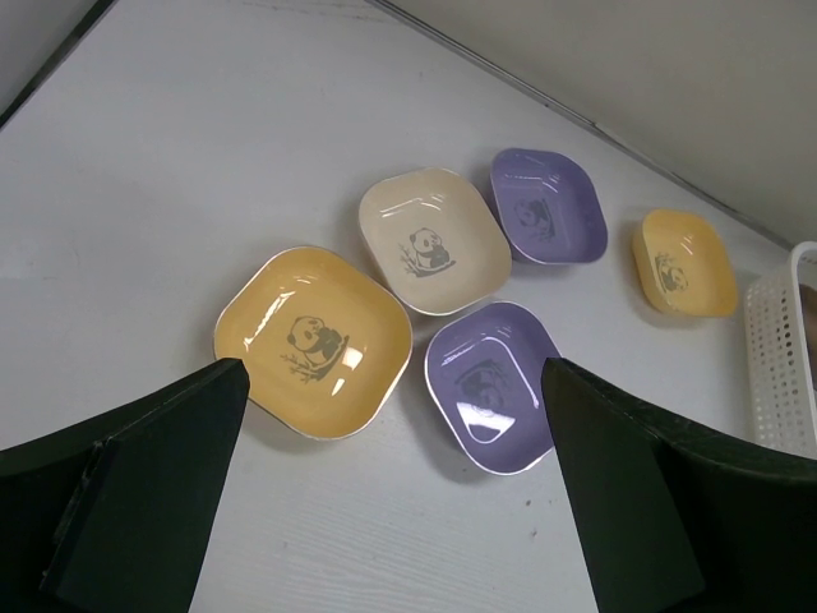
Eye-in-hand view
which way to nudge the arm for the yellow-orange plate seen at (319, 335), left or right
left

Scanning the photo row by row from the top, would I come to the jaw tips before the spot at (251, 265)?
no

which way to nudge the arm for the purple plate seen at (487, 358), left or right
right

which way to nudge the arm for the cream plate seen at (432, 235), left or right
right

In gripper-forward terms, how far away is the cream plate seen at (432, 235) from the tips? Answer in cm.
29.7 centimetres

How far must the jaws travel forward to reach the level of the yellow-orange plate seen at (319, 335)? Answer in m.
0.170 metres

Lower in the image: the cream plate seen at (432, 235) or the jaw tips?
the jaw tips

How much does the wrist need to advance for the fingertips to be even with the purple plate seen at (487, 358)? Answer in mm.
187 millimetres

